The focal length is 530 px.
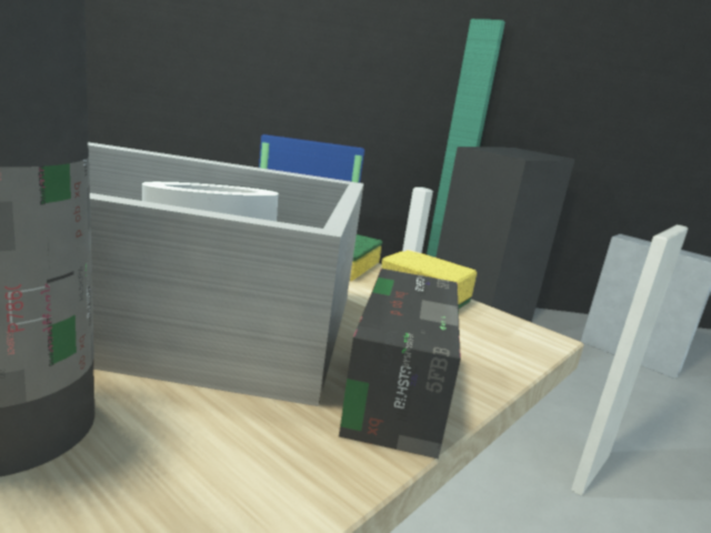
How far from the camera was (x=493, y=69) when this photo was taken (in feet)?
8.59

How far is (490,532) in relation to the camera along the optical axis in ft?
4.71

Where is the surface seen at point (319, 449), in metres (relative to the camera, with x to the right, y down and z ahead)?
(-0.022, 0.109, 0.318)

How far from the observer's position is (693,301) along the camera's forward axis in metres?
2.38

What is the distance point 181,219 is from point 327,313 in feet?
0.35

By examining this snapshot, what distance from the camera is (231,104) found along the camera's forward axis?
9.013 feet

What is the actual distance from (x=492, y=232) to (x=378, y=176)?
799 millimetres

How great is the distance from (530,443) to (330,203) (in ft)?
5.34

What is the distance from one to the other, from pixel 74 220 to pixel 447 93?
2.70 meters

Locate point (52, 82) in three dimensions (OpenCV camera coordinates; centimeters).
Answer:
(-13.0, -7.9, 22.8)

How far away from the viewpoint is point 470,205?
2.38m

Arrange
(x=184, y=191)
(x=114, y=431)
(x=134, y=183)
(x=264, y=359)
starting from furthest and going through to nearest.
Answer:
(x=134, y=183), (x=184, y=191), (x=264, y=359), (x=114, y=431)

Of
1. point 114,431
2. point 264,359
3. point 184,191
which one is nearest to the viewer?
point 114,431

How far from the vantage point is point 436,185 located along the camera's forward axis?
9.501 ft

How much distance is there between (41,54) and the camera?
22.1cm

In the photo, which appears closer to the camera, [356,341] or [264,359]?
[356,341]

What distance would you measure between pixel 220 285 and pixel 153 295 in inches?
1.79

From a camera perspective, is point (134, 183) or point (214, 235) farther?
point (134, 183)

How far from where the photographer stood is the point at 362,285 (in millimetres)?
590

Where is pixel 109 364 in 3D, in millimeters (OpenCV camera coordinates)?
(-168, 67, 363)

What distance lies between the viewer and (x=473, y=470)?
5.480ft

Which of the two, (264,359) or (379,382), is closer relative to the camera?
(379,382)

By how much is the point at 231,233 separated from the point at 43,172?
11.2cm
